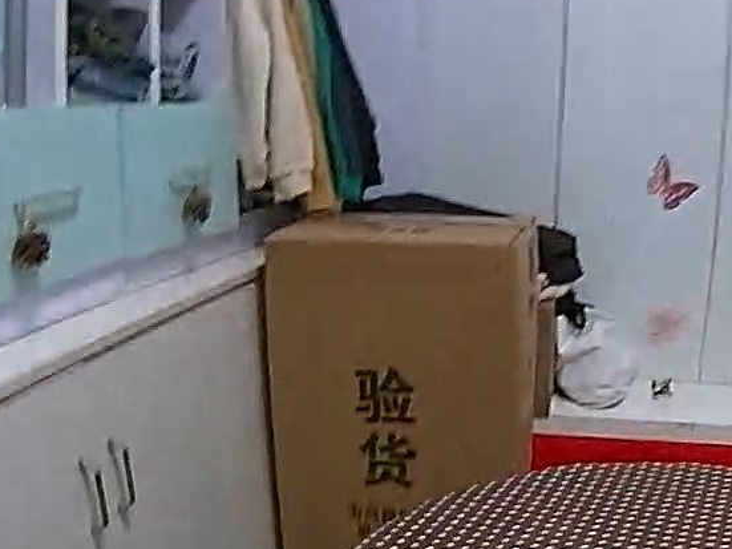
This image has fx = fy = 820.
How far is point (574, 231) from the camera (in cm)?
199.2
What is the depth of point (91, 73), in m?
1.052
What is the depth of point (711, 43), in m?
1.787
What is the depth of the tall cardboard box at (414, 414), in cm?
148.9
